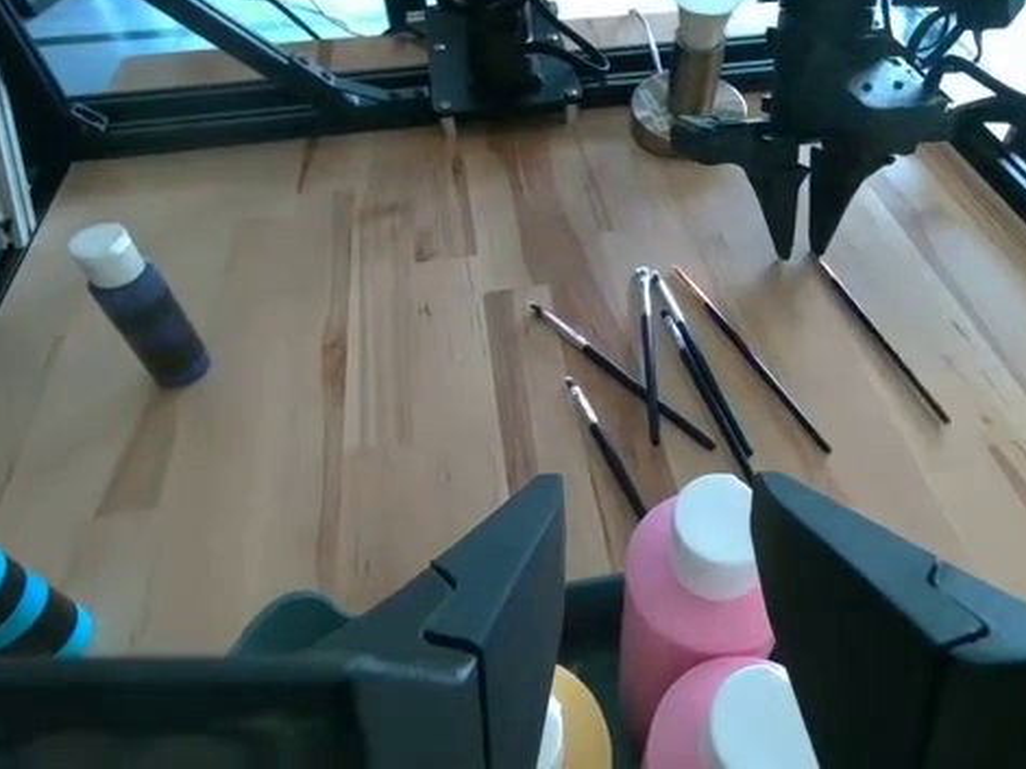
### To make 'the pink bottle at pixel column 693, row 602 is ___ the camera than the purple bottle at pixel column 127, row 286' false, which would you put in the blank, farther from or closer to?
farther from

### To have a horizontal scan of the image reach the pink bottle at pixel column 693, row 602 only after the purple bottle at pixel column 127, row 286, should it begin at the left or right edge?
left

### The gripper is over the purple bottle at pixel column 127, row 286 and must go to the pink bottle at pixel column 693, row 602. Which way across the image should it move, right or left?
right

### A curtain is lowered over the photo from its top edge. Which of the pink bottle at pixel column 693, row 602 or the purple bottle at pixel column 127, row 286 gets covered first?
the purple bottle

